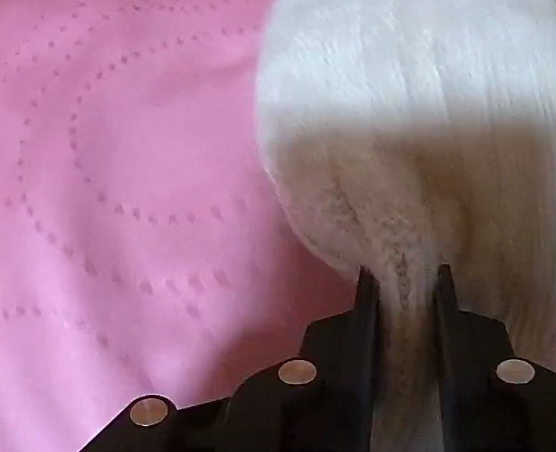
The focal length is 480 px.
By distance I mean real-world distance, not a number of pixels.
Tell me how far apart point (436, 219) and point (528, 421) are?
0.067m

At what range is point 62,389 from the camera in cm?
13.2

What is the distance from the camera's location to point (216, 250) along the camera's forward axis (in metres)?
0.151

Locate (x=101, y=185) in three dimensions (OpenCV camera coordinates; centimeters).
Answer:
(-6.4, -1.3, 16.6)

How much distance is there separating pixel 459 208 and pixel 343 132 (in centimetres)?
4.2

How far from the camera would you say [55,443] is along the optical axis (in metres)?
0.125

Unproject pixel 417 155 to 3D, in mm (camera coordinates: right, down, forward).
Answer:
(39, -20, 132)

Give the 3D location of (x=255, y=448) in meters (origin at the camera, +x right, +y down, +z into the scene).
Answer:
(-0.005, 0.033, 0.067)

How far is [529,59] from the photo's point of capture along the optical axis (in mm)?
131

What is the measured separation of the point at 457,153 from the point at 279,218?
0.192 ft

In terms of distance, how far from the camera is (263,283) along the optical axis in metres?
0.142

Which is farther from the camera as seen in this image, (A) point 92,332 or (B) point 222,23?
(B) point 222,23

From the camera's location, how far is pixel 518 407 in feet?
0.224

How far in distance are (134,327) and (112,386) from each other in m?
0.019

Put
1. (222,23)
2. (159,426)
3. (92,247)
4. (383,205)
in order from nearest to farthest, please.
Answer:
(159,426), (383,205), (92,247), (222,23)

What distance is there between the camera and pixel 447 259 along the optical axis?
0.384 feet

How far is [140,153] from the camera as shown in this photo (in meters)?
0.172

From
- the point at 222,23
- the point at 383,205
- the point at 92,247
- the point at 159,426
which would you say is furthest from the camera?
the point at 222,23

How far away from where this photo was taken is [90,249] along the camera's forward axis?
0.155 meters

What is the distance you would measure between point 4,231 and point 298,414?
139mm

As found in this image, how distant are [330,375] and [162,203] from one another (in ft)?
0.322

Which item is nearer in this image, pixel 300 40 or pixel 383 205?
pixel 383 205

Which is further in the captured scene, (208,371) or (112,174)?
(112,174)
